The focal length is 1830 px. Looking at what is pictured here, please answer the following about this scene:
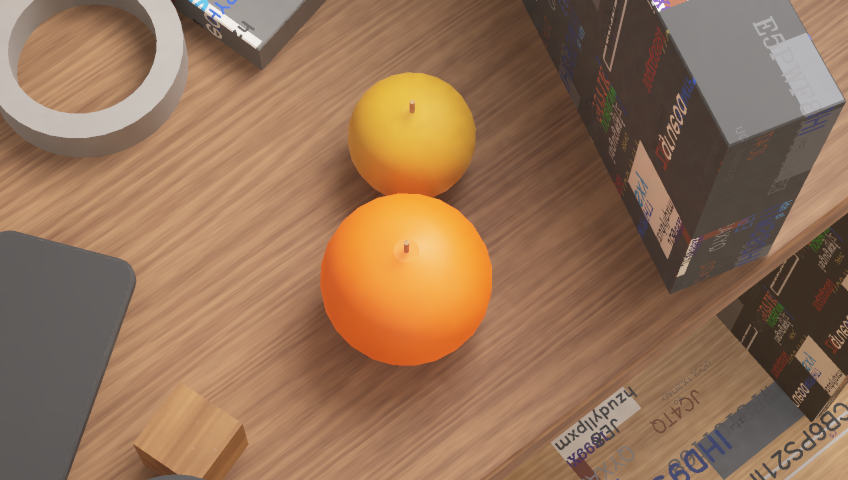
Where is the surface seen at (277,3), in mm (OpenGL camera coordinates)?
(-76, 123, -946)

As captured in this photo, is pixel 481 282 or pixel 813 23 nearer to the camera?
pixel 481 282

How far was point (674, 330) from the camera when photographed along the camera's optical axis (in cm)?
90.8

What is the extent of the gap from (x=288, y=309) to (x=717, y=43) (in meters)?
0.27

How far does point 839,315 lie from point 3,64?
0.81m

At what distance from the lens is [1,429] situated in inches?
34.50

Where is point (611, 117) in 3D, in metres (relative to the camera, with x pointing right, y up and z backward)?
(0.092, 0.060, -0.895)

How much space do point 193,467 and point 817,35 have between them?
15.81 inches

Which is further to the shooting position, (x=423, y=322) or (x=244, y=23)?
(x=244, y=23)

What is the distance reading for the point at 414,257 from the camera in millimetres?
839

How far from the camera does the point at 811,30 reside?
97.1 cm

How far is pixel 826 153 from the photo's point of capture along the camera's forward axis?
94.4 centimetres

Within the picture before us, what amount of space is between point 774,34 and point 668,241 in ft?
0.48

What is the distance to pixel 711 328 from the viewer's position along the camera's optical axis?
173.3 cm

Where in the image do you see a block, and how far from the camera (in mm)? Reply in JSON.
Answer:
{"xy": [191, 437], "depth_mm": 847}

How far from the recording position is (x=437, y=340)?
0.85m

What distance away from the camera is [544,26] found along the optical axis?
3.119 ft

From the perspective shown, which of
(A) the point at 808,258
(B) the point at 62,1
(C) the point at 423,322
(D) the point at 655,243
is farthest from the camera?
(A) the point at 808,258
